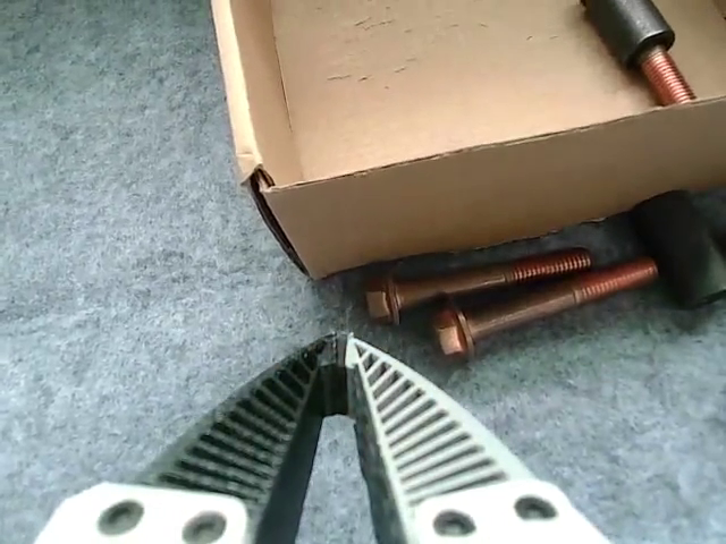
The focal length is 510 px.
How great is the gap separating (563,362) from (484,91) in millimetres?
94

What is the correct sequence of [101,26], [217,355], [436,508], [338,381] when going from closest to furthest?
[436,508]
[338,381]
[217,355]
[101,26]

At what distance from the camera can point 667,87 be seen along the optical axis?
0.159 metres

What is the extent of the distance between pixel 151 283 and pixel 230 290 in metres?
0.027

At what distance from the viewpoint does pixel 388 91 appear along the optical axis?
0.181 m

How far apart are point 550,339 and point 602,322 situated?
0.017 metres

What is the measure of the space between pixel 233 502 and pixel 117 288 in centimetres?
11.2

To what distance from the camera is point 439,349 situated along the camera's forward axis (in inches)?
5.99

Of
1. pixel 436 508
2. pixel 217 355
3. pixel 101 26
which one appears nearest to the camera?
pixel 436 508

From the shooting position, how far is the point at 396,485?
0.083 meters

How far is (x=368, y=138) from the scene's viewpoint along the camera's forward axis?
0.175 meters

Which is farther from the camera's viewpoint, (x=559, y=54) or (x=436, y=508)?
(x=559, y=54)

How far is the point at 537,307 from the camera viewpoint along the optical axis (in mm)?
149

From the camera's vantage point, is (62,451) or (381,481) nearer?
(381,481)

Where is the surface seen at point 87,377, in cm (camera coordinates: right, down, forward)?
(-8.1, 3.4, 15.7)

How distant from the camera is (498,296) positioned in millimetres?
154

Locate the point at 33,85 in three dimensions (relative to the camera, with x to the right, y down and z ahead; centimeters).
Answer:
(-12.5, -7.0, 20.0)

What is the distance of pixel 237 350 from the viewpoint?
0.510ft

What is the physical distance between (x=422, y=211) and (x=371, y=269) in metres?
0.034

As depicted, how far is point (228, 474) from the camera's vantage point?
85mm

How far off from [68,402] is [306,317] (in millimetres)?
75

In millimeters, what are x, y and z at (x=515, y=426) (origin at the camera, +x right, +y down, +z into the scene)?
(45, 45, 145)

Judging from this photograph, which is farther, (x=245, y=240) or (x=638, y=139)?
(x=245, y=240)
